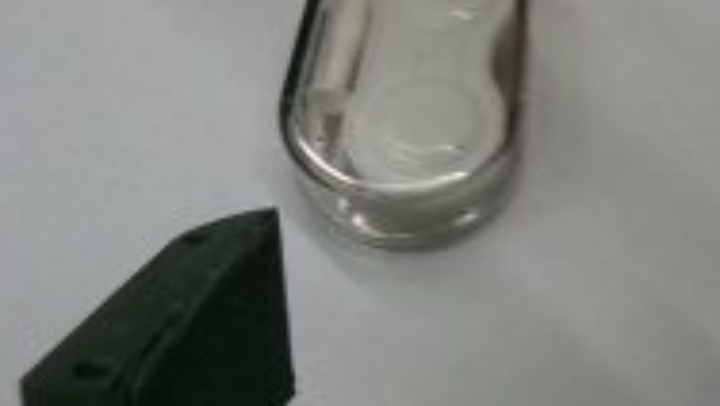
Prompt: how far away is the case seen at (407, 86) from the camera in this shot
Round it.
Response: 14 cm

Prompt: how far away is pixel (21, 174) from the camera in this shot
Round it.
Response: 16 cm

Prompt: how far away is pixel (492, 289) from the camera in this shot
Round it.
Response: 14 cm

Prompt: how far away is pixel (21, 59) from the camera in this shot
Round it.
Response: 18 cm

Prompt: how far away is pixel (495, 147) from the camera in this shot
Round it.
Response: 13 cm

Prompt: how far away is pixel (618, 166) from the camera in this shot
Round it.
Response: 14 cm

